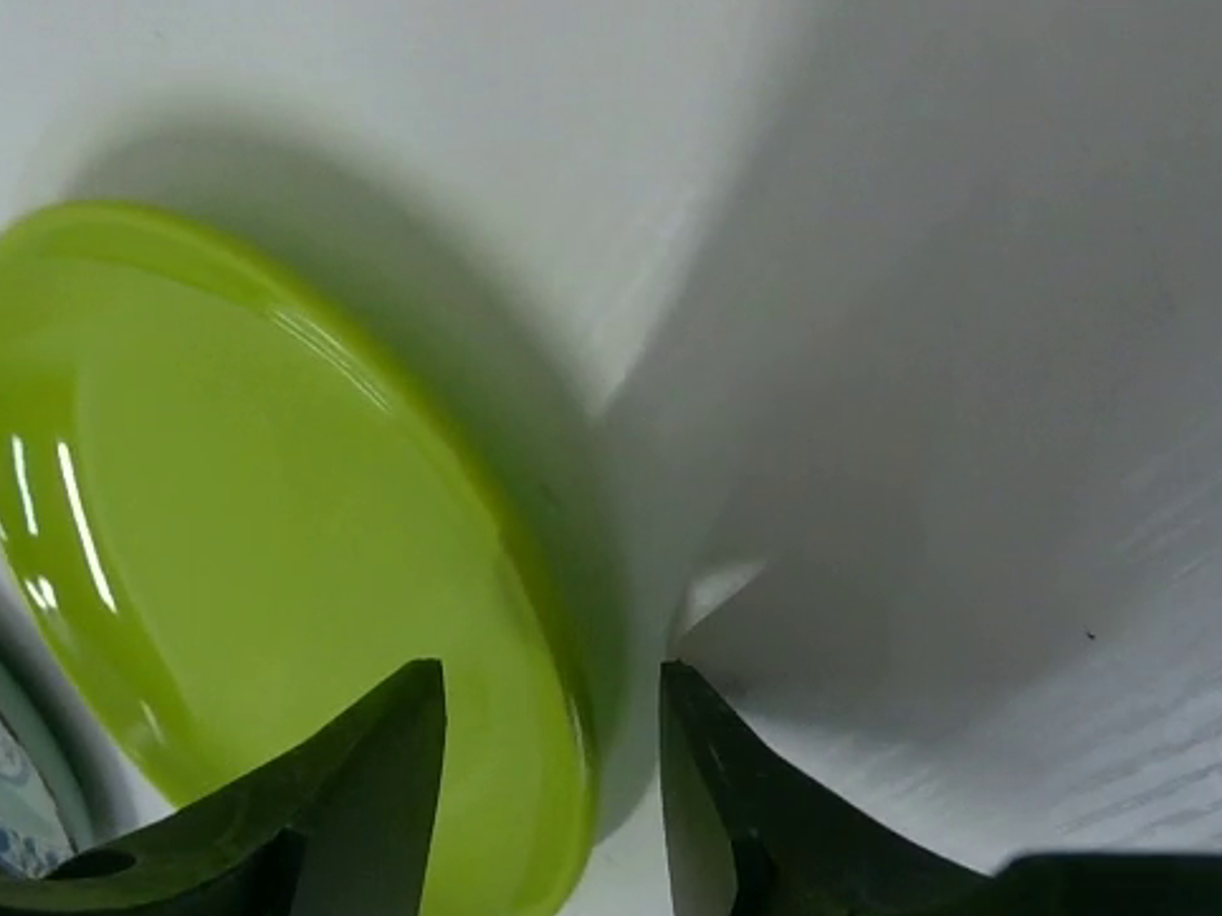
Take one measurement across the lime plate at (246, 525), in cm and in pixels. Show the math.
True span ≈ 15.3 cm
Opposite edges: (1, 239), (553, 914)
Span in the image = √((553 − 1)² + (914 − 239)²) = 872 px
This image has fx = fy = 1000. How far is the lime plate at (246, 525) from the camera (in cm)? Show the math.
Distance = focal length × true span / span in the image = 1000 × 15.3 / 872 = 17.5 cm
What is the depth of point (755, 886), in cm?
6.9
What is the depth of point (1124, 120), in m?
0.088
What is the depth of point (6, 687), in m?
0.274
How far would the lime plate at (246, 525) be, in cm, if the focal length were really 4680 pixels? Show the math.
Distance = focal length × true span / span in the image = 4680 × 15.3 / 872 = 82.1 cm
